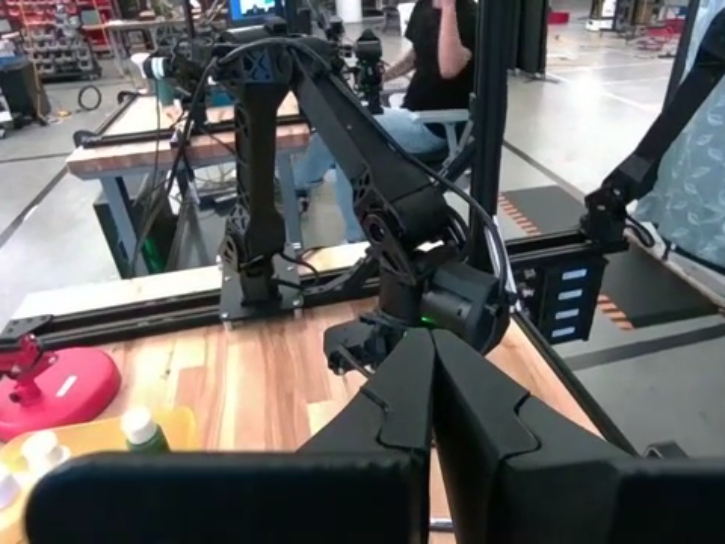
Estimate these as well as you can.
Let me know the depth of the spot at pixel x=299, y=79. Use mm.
468 mm
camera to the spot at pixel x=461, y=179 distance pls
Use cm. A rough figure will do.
75 cm
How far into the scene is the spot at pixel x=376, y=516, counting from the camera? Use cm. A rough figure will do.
4 cm
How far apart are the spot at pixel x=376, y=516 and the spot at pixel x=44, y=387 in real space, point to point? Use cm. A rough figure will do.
73 cm
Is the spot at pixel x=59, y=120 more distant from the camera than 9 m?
no
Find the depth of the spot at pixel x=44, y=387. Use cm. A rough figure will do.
63 cm
